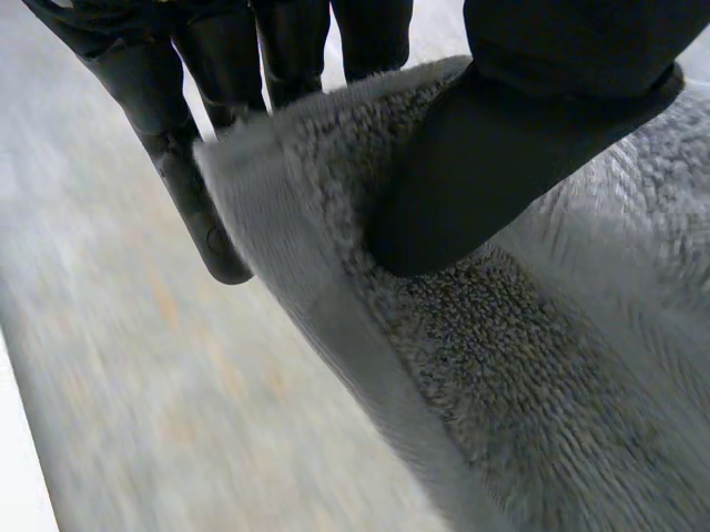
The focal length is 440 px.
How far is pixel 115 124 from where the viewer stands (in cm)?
74.1

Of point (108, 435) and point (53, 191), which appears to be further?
point (53, 191)

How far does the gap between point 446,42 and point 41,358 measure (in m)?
0.854

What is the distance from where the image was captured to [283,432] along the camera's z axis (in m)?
0.606

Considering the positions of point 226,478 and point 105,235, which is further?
point 105,235

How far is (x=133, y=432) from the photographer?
23.53 inches

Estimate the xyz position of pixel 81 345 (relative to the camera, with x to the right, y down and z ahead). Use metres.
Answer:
(-0.401, 0.110, 0.630)

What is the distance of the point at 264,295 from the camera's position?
0.663 meters

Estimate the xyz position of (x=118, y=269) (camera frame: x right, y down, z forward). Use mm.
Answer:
(-366, 0, 666)

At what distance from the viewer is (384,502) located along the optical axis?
23.01 inches

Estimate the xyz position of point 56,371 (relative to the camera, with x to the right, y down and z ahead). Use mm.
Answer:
(-429, 146, 617)

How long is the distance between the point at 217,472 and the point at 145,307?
26.2 centimetres

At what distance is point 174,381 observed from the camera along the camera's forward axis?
62.0cm

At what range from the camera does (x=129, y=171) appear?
28.24 inches

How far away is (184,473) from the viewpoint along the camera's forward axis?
1.919 ft

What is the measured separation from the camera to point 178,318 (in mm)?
648

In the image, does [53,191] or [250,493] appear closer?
[250,493]

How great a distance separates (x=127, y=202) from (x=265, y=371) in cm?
35.9

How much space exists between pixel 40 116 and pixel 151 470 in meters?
0.618

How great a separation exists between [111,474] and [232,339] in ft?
0.771

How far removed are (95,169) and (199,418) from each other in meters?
0.445
